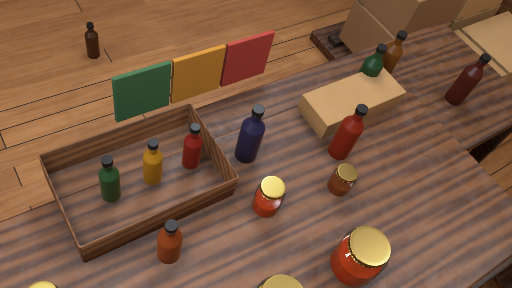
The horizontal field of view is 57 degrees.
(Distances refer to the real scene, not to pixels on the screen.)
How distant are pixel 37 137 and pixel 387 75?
1.898m

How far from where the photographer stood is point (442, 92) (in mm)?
2246

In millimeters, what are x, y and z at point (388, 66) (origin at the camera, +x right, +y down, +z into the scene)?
(604, -353, 2163)

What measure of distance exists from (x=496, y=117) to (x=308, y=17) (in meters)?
1.852

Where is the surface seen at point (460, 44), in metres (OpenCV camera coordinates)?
(1.072, -0.521, 2.487)

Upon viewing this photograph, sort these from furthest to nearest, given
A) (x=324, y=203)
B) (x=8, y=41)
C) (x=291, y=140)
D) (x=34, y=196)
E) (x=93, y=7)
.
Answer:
1. (x=93, y=7)
2. (x=8, y=41)
3. (x=34, y=196)
4. (x=291, y=140)
5. (x=324, y=203)

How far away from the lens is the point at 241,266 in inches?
61.38

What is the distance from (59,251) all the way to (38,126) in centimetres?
142.3

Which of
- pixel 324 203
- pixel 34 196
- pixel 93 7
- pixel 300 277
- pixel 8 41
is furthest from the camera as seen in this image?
pixel 93 7

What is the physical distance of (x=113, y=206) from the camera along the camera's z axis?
1.597m

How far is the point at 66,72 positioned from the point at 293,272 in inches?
81.71

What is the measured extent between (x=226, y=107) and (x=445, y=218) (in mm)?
962

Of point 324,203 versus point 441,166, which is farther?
point 441,166

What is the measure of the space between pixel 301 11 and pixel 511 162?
186.7cm

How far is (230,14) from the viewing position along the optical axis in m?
3.542

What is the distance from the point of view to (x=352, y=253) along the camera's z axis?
147.6 cm

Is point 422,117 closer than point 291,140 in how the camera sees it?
No

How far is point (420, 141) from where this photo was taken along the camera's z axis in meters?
2.025

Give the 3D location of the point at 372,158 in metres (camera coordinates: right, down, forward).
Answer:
(0.472, 0.059, 1.923)

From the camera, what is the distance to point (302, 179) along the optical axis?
180.1 cm

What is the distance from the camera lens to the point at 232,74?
197.6 centimetres

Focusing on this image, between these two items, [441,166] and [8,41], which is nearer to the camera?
[441,166]

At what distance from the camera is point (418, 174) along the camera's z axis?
1.919 metres
